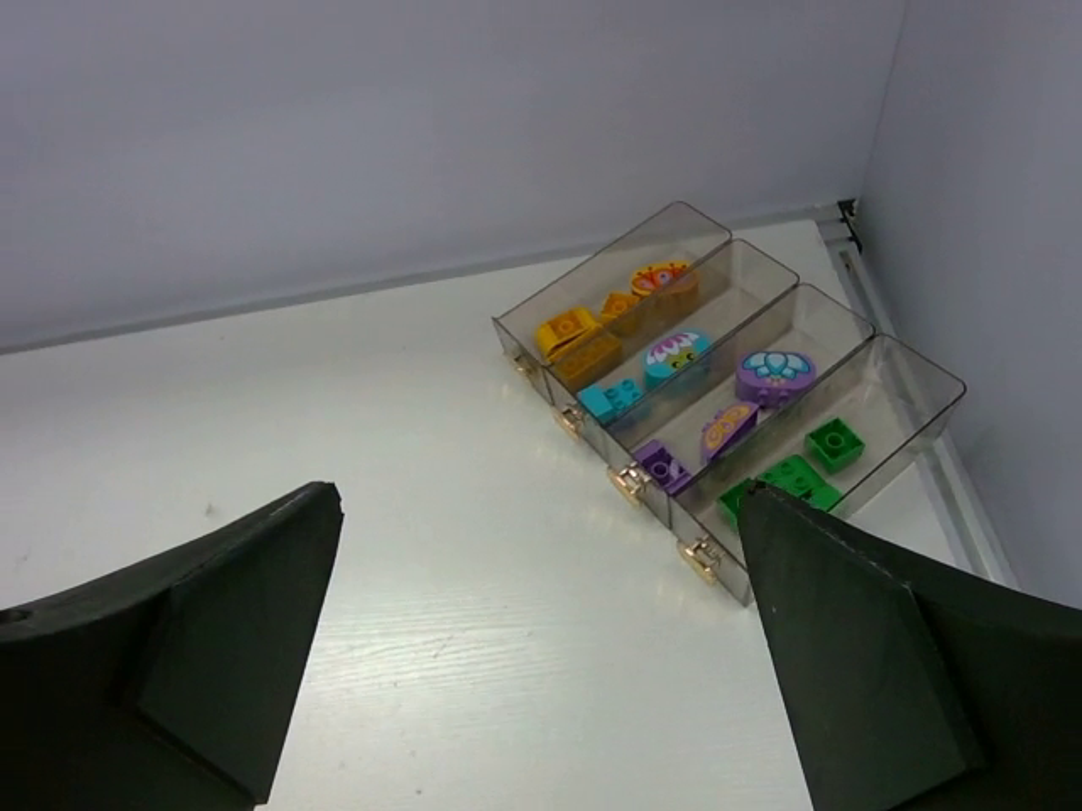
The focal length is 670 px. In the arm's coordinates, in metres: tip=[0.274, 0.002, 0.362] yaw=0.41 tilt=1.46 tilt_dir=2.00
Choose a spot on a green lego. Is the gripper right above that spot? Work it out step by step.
Green lego: at (832, 443)
Spot straight below the gripper: (640, 740)
Offset right in the picture: about 0.168 m
Offset up in the picture: about 0.207 m
Picture right, in the arm's axes = (cos(yaw), sin(yaw)) = (cos(0.41), sin(0.41)) = (0.917, 0.399)
Picture up, in the arm's axes = (-sin(yaw), cos(yaw)) = (-0.399, 0.917)
Move = offset right * picture right + offset up * picture up = 0.168 * (0.917, 0.399) + 0.207 * (-0.399, 0.917) = (0.071, 0.257) m
Goal = tip + move = (0.274, 0.002) + (0.071, 0.257) = (0.345, 0.259) m
Length of the move = sqrt(0.071^2 + 0.257^2) = 0.267 m
Lined up (within 0.02 m)? 0.267 >= 0.02, so no
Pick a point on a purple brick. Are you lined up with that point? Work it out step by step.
Purple brick: at (734, 421)
Spot straight below the gripper: (640, 740)
Offset right in the picture: about 0.095 m
Offset up in the picture: about 0.225 m
Picture right, in the arm's axes = (cos(yaw), sin(yaw)) = (cos(0.41), sin(0.41)) = (0.917, 0.399)
Picture up, in the arm's axes = (-sin(yaw), cos(yaw)) = (-0.399, 0.917)
Move = offset right * picture right + offset up * picture up = 0.095 * (0.917, 0.399) + 0.225 * (-0.399, 0.917) = (-0.003, 0.244) m
Goal = tip + move = (0.274, 0.002) + (-0.003, 0.244) = (0.271, 0.246) m
Length of the move = sqrt((-0.003)^2 + 0.244^2) = 0.244 m
Lined up (within 0.02 m)? 0.244 >= 0.02, so no
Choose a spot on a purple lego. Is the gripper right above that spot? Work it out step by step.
Purple lego: at (771, 379)
Spot straight below the gripper: (640, 740)
Offset right in the picture: about 0.130 m
Offset up in the picture: about 0.261 m
Picture right, in the arm's axes = (cos(yaw), sin(yaw)) = (cos(0.41), sin(0.41)) = (0.917, 0.399)
Picture up, in the arm's axes = (-sin(yaw), cos(yaw)) = (-0.399, 0.917)
Move = offset right * picture right + offset up * picture up = 0.130 * (0.917, 0.399) + 0.261 * (-0.399, 0.917) = (0.015, 0.291) m
Goal = tip + move = (0.274, 0.002) + (0.015, 0.291) = (0.289, 0.293) m
Length of the move = sqrt(0.015^2 + 0.291^2) = 0.291 m
Lined up (within 0.02 m)? 0.291 >= 0.02, so no
